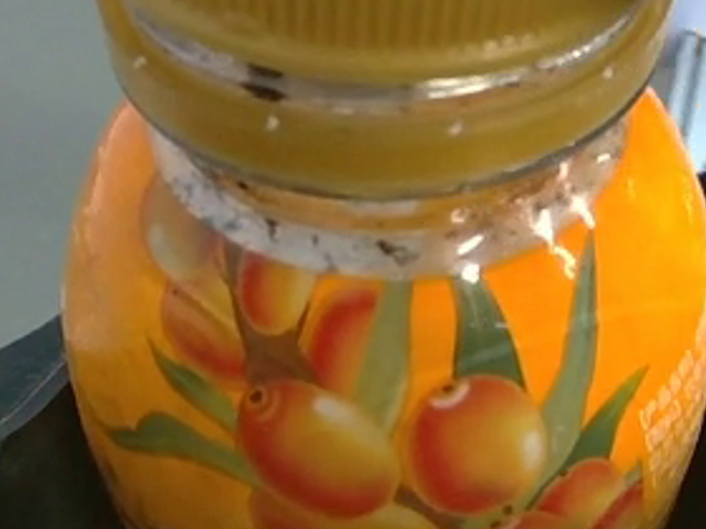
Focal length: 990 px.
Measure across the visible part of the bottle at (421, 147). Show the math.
True size ≈ 5.1 cm
Endpoints: (99, 147), (682, 147)
Size in the image = 682 - 99 = 583 px
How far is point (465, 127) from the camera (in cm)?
6.0
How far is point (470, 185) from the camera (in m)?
0.064
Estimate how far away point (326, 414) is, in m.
0.072
